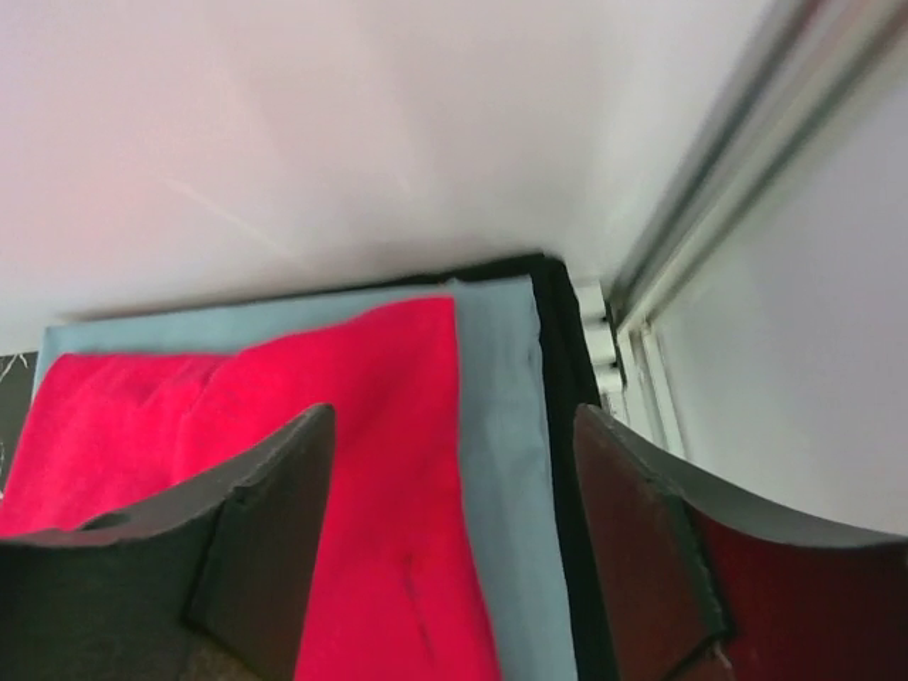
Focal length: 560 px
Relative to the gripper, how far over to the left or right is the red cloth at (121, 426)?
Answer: left 0.150 m
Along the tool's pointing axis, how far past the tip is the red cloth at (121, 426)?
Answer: approximately 0.051 m
